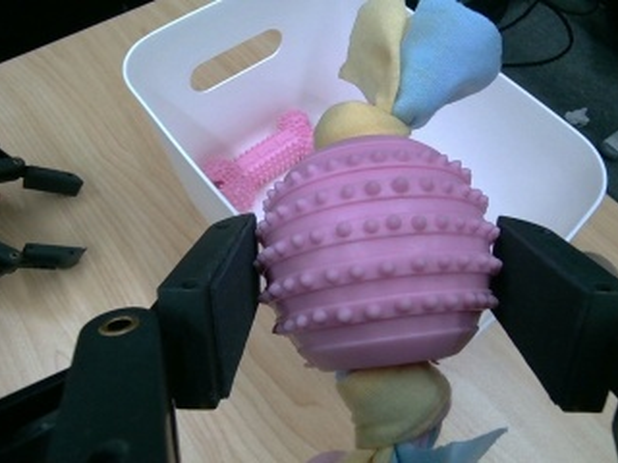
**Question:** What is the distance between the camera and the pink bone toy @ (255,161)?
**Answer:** Roughly 14 inches.

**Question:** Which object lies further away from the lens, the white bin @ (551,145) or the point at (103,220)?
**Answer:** The point at (103,220).

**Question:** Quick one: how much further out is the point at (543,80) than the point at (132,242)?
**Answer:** Roughly 40 inches.

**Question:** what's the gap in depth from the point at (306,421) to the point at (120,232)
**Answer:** Roughly 3 inches.

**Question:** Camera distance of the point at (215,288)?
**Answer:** Roughly 3 inches.

